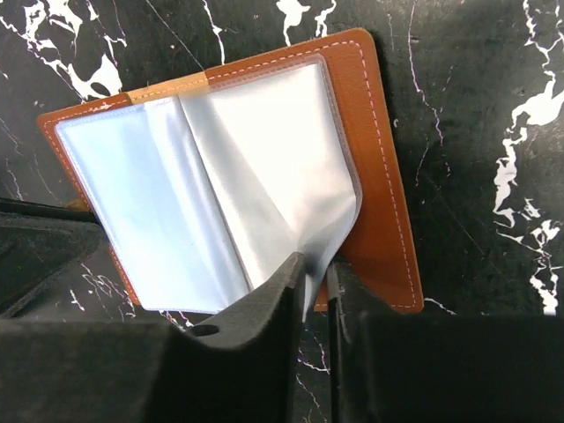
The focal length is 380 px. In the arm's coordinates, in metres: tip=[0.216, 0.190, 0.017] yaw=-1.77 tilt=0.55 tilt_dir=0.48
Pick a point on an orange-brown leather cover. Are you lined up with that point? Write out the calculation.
Orange-brown leather cover: pixel (379, 246)
Going straight down, the gripper lands at: (314, 260)
Offset right in the image ≈ 0.024 m
Offset up in the image ≈ 0.010 m
Image right, in the arm's axes = (cos(yaw), sin(yaw)) = (cos(-1.77), sin(-1.77)) = (-0.198, -0.980)
Image up, in the arm's axes = (-sin(yaw), cos(yaw)) = (0.980, -0.198)
Move = offset right · image right + offset up · image up = 0.024 · (-0.198, -0.980) + 0.010 · (0.980, -0.198) = (0.005, -0.025) m
New position = tip + move = (0.216, 0.190) + (0.005, -0.025) = (0.221, 0.165) m
Length of the move = √(0.005² + (-0.025)²) = 0.025 m
Lined up (within 0.02 m)? 0.025 ≥ 0.02, so no
